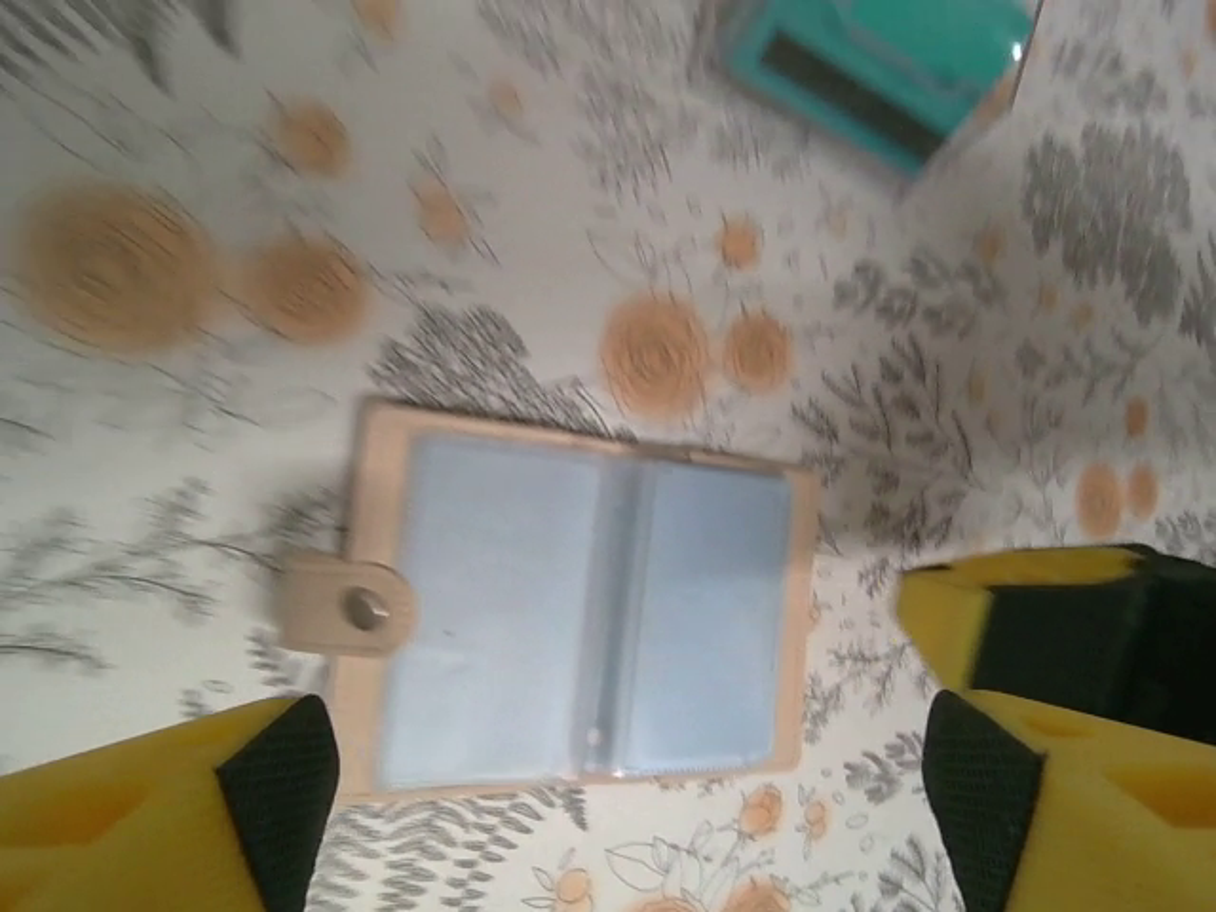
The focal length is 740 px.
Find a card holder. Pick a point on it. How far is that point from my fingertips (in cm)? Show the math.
Where the fingertips would meet: at (628, 728), depth ~ 9.4 cm
Card holder: at (593, 618), depth ~ 22.0 cm
Forward = object depth - fingertip depth = 22.0 - 9.4 = 12.6 cm
Right of the fingertips ~ -0.8 cm
Down from the fingertips ~ 1.4 cm
Distance = sqrt(forward**2 + right**2 + down**2) = sqrt(12.6**2 + (-0.8)**2 + 1.4**2) = 12.7 cm
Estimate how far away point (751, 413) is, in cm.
25.8
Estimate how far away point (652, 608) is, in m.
0.230
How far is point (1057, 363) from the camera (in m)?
0.345
